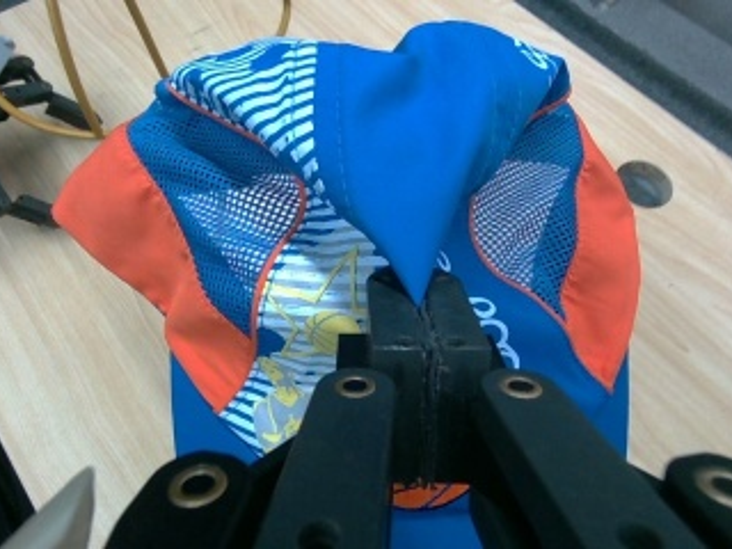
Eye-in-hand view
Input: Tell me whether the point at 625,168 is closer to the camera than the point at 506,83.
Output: no
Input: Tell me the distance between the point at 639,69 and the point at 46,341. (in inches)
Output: Estimated: 58.8 inches.
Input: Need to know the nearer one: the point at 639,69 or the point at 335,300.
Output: Pretty sure it's the point at 335,300.
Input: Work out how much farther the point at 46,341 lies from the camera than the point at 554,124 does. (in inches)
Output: It's 8.5 inches deeper.
